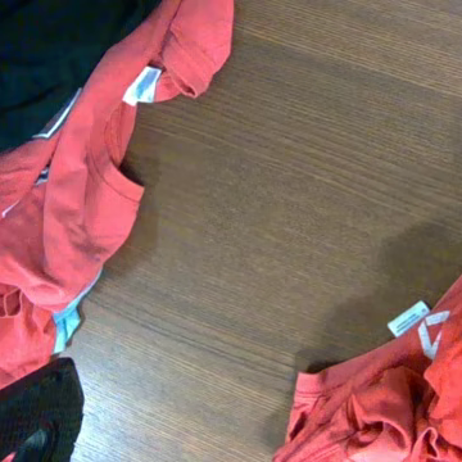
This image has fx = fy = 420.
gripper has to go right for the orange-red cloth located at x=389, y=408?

Yes

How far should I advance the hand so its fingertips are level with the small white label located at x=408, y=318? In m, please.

0.191 m

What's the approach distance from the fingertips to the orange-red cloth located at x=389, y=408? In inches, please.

4.7 in

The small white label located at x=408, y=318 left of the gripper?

No

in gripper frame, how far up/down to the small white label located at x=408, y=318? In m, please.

Down 0.132 m

